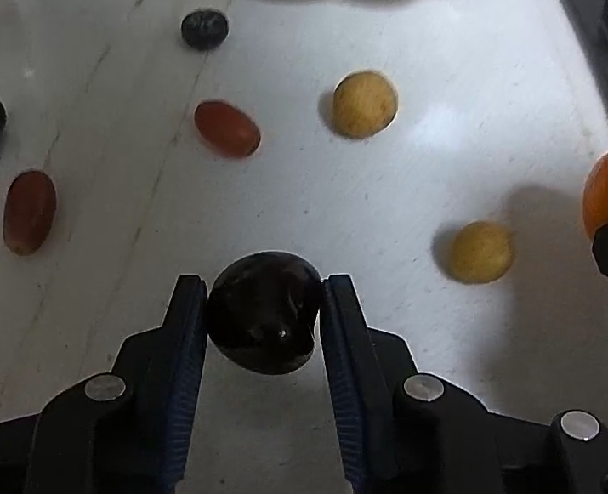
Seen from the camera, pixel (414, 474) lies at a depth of 7 cm.
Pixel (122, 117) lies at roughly 20 cm from the camera.
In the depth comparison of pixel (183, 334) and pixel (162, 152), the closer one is pixel (183, 334).
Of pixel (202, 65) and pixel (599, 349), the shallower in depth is pixel (599, 349).
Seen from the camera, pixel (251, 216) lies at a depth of 19 cm.
